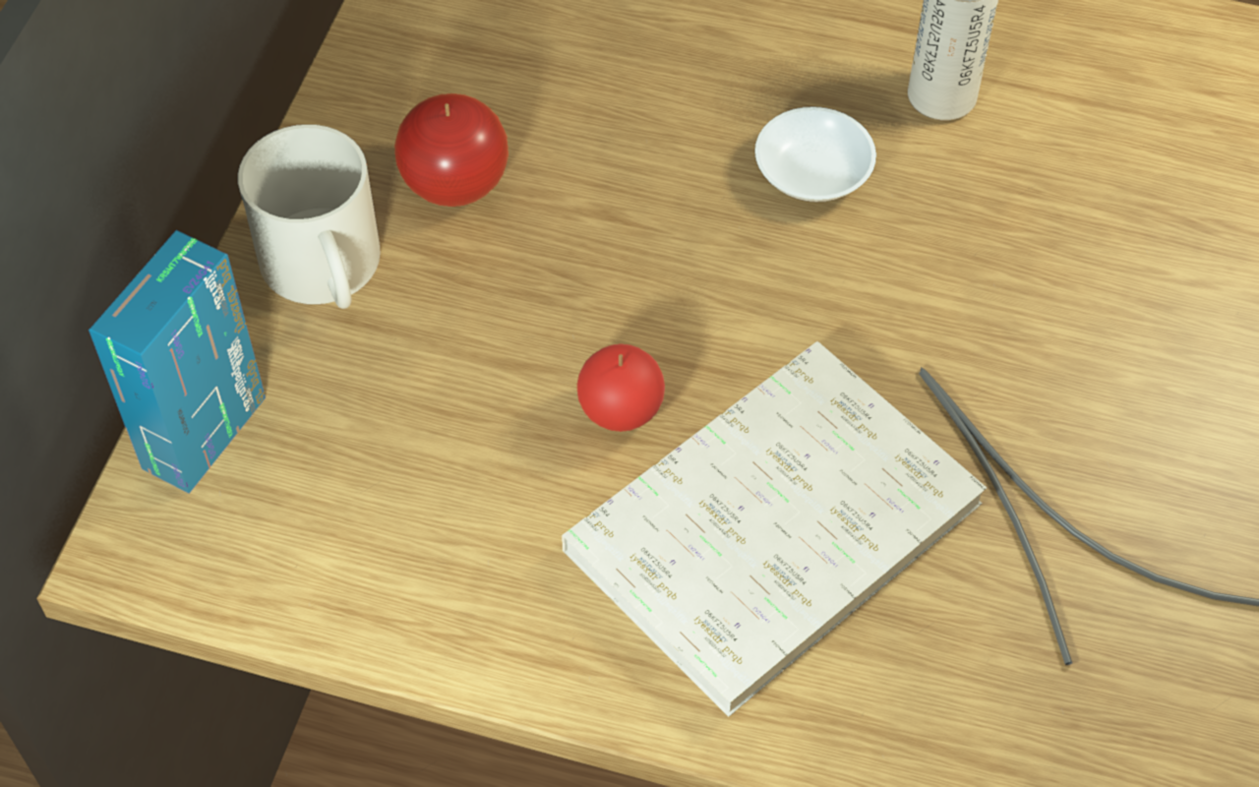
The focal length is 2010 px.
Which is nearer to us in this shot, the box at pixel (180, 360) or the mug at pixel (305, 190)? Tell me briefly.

Closer: the box

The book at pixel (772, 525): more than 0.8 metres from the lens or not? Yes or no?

Yes

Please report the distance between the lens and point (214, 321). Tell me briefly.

Close to 1.28 metres.

